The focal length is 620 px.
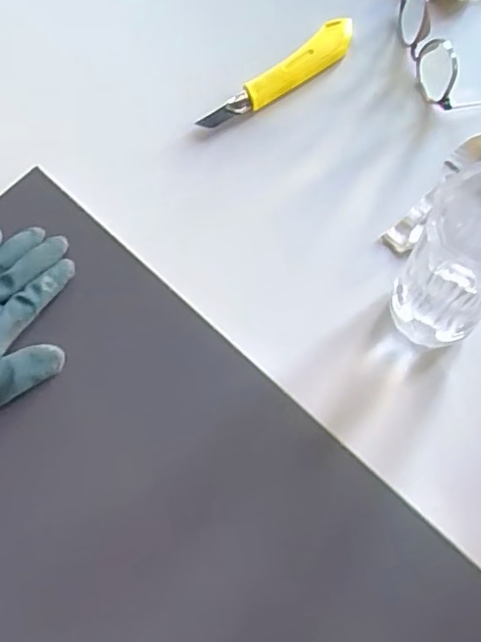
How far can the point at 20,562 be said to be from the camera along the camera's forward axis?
1.436 feet

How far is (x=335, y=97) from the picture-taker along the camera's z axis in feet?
1.887

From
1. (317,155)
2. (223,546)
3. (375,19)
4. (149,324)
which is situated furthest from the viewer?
(375,19)

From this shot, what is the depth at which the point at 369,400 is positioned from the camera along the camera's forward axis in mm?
478

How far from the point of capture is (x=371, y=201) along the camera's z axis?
1.755 ft

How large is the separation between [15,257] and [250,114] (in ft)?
0.831

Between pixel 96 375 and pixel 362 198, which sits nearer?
pixel 96 375

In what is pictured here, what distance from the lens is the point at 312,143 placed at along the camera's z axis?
558mm

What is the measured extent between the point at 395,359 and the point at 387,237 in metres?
0.105

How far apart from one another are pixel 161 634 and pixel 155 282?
0.808 feet

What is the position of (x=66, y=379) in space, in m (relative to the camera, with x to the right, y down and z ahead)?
(-0.134, 0.045, 0.477)

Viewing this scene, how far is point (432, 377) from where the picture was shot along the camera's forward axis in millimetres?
484

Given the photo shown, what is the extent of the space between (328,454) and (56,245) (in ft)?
0.889

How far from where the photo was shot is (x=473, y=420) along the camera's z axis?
47.5 centimetres

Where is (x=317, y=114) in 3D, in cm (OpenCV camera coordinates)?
(7.3, -19.4, 56.9)

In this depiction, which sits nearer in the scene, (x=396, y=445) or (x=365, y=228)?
(x=396, y=445)

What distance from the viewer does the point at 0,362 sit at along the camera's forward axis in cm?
45.8

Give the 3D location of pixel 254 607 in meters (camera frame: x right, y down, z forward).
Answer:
(0.008, 0.186, 0.430)

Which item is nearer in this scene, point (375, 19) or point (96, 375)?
point (96, 375)

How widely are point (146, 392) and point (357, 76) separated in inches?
14.08

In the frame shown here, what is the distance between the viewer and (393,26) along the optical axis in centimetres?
61.4

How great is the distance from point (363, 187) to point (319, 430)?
0.714 ft

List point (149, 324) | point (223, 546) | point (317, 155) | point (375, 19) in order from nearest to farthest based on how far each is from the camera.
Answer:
point (223, 546), point (149, 324), point (317, 155), point (375, 19)
